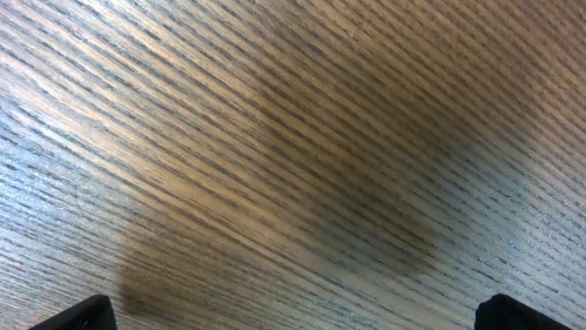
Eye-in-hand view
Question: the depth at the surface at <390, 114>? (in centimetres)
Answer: The surface at <390, 114> sits about 9.2 centimetres away.

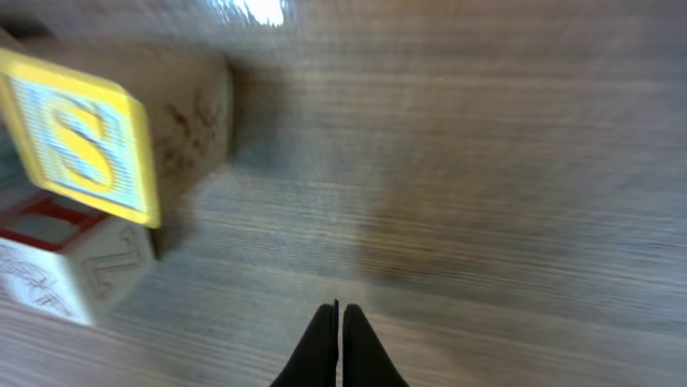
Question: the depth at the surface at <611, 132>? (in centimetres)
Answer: The surface at <611, 132> sits about 6.5 centimetres away.

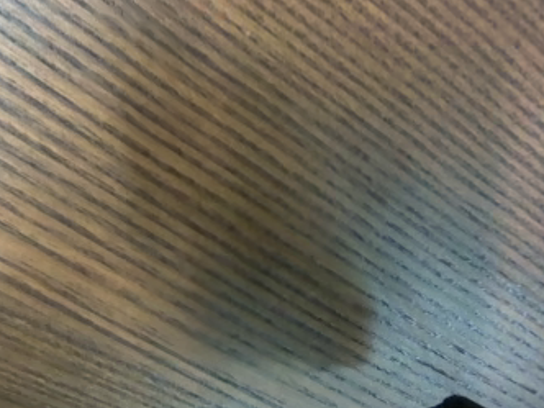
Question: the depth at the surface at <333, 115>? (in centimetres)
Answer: The surface at <333, 115> sits about 9.5 centimetres away.

